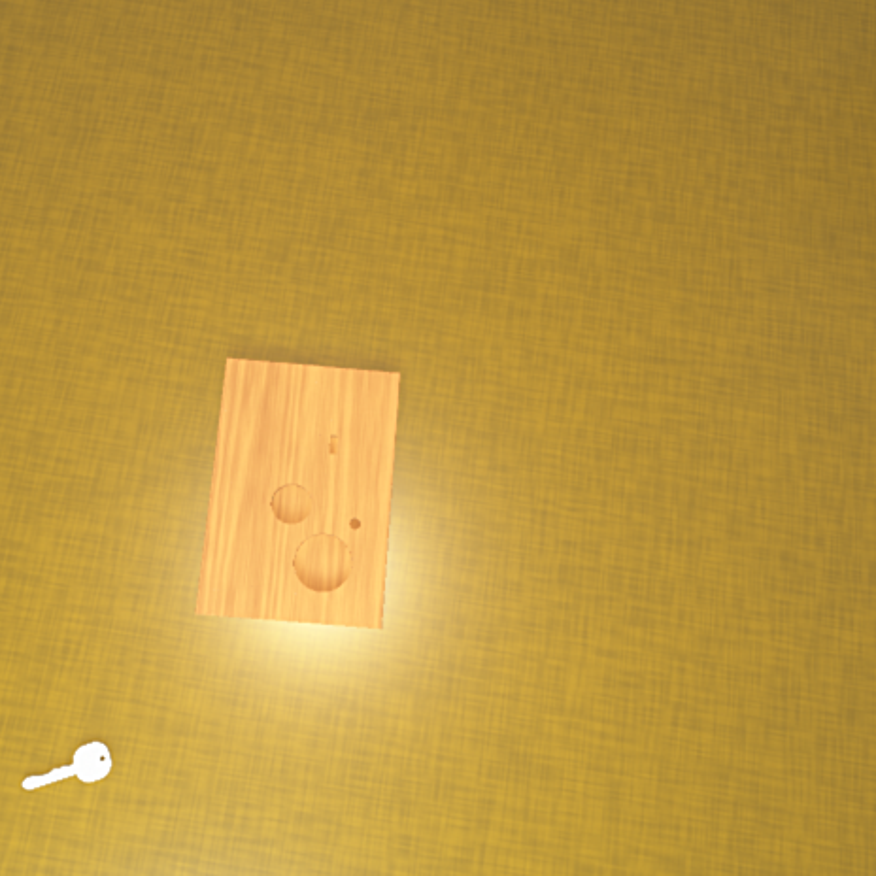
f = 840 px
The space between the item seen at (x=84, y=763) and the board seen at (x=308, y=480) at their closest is 3.8 inches.
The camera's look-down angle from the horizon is 75°.
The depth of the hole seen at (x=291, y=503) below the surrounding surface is 0.2 inches.
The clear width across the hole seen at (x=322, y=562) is 1.5 inches.
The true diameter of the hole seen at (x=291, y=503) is 1.1 inches.
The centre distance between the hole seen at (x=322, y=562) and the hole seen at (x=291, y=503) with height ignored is 1.7 inches.
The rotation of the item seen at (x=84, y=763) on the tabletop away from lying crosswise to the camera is 19°.
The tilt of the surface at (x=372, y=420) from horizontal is 0°.
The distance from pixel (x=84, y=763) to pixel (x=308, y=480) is 8.8 inches.
